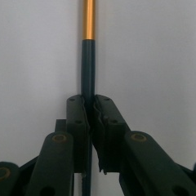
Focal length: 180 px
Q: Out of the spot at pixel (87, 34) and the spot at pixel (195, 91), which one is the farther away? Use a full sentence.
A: In terms of distance to the camera, between the spot at pixel (87, 34) and the spot at pixel (195, 91) the larger belongs to the spot at pixel (195, 91).
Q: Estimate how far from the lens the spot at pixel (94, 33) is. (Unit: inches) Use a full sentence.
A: Relative to the camera, the spot at pixel (94, 33) sits at a depth of 4.1 inches.
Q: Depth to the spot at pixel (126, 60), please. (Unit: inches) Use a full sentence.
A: Seen from the camera, the spot at pixel (126, 60) lies at a depth of 4.3 inches.
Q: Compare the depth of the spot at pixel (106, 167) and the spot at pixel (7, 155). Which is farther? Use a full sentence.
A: When the spot at pixel (106, 167) and the spot at pixel (7, 155) are compared by camera distance, the farther is the spot at pixel (7, 155).
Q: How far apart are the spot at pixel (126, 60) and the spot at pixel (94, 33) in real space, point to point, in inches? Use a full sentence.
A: The real-world distance between the spot at pixel (126, 60) and the spot at pixel (94, 33) is approximately 1.0 inches.
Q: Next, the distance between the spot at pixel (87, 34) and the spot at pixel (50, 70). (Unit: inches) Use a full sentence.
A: A straight line from the spot at pixel (87, 34) to the spot at pixel (50, 70) would be 1.2 inches long.
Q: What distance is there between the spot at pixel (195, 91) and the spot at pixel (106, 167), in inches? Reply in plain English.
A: Straight-line distance, the spot at pixel (195, 91) to the spot at pixel (106, 167): 3.1 inches.
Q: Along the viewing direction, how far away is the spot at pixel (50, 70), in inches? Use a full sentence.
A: The depth of the spot at pixel (50, 70) is 4.1 inches.
